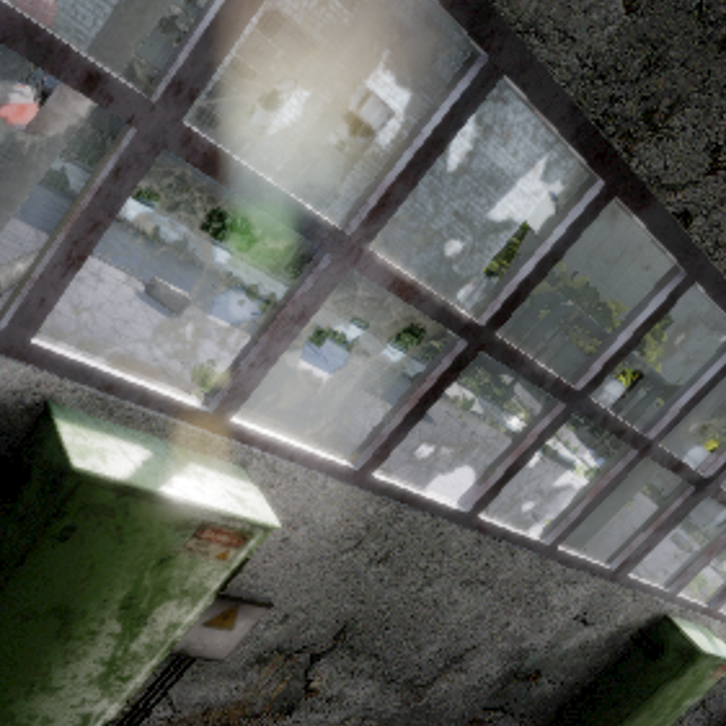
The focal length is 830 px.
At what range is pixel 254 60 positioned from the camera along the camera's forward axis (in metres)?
42.4

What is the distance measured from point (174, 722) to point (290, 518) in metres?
2.00

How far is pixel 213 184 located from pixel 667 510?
2027 centimetres

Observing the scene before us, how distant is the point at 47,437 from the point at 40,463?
12cm

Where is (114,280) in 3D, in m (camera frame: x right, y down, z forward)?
(-4.72, -1.56, 14.90)

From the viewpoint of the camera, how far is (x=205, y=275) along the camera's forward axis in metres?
20.3

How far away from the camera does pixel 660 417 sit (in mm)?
7127

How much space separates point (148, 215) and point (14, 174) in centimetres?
1333

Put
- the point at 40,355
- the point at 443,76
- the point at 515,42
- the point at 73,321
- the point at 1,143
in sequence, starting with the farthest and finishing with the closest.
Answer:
1. the point at 443,76
2. the point at 73,321
3. the point at 1,143
4. the point at 515,42
5. the point at 40,355

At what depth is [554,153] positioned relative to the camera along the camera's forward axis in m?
39.4

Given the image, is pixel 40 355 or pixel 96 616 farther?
pixel 96 616

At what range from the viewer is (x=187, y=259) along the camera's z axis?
65.8 ft

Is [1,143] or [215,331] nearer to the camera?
[1,143]

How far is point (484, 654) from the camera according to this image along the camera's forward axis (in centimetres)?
788

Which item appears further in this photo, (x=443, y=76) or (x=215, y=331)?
(x=443, y=76)

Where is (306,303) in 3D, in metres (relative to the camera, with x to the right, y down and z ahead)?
(-0.33, -0.31, 4.29)

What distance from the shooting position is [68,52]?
2931 millimetres

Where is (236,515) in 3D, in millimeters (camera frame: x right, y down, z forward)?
(-667, 765, 4136)

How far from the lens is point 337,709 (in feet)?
23.2

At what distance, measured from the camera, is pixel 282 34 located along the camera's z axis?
41.4 meters

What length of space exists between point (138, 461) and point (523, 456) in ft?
10.7

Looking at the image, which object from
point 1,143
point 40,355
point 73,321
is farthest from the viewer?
point 73,321

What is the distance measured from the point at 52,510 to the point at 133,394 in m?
0.75
